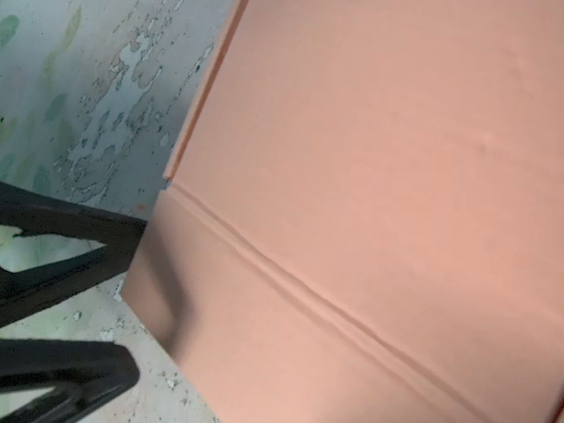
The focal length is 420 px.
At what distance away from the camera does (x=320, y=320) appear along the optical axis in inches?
4.12

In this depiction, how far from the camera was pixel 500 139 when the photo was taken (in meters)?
0.083

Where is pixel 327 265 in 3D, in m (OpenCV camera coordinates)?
(0.012, 0.013, 0.107)

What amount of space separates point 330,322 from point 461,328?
0.033 m

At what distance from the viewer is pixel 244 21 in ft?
0.509

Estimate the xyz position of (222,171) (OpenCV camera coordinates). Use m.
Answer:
(-0.017, -0.011, 0.144)

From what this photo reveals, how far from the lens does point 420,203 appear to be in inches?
3.64

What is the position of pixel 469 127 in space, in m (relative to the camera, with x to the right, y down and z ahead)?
(0.041, -0.018, 0.088)

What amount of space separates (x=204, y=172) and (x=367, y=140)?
0.205 ft

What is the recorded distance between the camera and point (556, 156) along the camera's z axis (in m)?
0.074

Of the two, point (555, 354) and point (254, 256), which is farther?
point (254, 256)

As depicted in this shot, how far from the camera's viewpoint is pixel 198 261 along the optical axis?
142 mm

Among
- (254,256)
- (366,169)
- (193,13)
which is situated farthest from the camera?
(193,13)

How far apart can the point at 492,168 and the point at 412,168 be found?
0.019 metres

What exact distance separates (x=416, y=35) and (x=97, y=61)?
26.7cm

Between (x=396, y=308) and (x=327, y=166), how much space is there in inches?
1.61

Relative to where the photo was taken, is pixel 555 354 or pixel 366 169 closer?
pixel 555 354

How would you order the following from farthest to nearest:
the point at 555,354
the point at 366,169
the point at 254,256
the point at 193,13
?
the point at 193,13 > the point at 254,256 > the point at 366,169 > the point at 555,354

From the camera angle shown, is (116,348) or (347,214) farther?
(116,348)

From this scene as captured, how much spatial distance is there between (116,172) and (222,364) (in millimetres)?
185

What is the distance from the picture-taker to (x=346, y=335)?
0.322 ft

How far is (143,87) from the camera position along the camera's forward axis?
11.10 inches

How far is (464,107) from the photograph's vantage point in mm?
90
